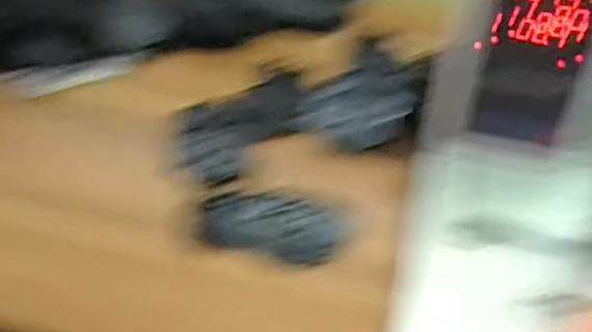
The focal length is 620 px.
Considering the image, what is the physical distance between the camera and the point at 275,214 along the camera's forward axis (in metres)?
0.458

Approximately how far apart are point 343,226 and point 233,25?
0.315 metres

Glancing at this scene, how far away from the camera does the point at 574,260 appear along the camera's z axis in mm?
394

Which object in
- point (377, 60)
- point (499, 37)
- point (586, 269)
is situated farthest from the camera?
point (377, 60)

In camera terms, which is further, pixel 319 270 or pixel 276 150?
pixel 276 150

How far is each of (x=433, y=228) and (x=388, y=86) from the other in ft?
0.697

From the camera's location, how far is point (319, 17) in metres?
0.759

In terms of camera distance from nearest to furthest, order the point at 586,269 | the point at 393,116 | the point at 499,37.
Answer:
the point at 586,269, the point at 499,37, the point at 393,116

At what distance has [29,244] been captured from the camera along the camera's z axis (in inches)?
25.27

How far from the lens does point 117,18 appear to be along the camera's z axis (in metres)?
0.741

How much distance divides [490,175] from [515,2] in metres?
0.124

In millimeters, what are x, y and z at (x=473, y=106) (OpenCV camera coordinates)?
(135, -45, 470)

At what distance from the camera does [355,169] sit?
0.513m

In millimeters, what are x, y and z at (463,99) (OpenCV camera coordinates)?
(127, -51, 469)

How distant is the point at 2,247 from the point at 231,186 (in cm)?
30.2

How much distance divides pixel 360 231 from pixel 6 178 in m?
0.350

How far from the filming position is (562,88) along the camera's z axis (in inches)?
17.63

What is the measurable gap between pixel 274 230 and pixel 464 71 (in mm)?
184

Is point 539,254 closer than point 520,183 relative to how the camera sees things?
Yes

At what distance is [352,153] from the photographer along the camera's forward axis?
1.738 ft

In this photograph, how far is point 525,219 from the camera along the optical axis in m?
0.427

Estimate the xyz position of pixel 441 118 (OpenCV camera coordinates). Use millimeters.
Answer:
(113, -37, 479)

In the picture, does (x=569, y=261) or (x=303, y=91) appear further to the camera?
(x=303, y=91)
